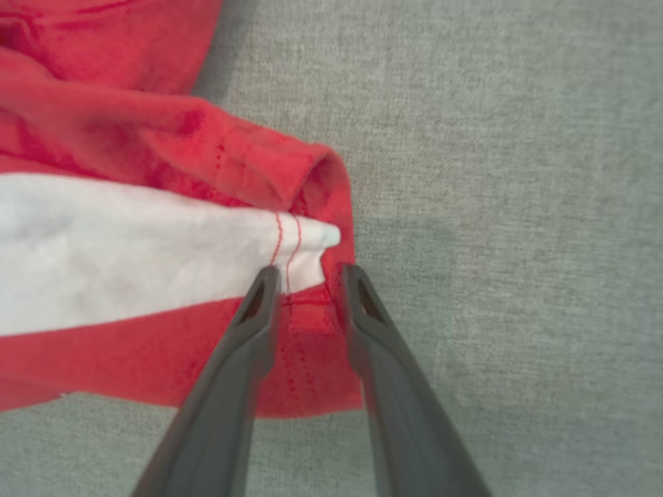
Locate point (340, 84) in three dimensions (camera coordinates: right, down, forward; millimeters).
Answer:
(3, -50, 103)

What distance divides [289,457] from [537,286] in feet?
0.32

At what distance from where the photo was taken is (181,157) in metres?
0.09

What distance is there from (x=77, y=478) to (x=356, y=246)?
0.14 meters

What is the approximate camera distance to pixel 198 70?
0.331ft

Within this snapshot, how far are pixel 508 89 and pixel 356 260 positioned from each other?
6.7 cm

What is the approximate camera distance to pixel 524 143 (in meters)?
0.10

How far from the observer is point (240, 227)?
0.10 meters

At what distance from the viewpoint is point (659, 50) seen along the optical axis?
102 mm

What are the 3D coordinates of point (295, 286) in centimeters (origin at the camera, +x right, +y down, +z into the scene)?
(-1.1, 1.1, 10.3)

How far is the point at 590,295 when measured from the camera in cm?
10.6

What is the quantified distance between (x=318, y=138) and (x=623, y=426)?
130 mm

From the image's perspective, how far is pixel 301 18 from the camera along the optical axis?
102 millimetres

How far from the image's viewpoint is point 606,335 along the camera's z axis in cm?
10.7

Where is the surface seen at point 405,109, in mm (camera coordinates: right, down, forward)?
(22, -41, 103)

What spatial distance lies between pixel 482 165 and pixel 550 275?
3.8cm

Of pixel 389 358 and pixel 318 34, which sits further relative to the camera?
pixel 318 34

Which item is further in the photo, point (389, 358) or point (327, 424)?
point (327, 424)

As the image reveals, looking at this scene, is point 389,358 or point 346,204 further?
point 346,204

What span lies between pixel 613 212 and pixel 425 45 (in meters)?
0.07

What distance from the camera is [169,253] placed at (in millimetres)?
96
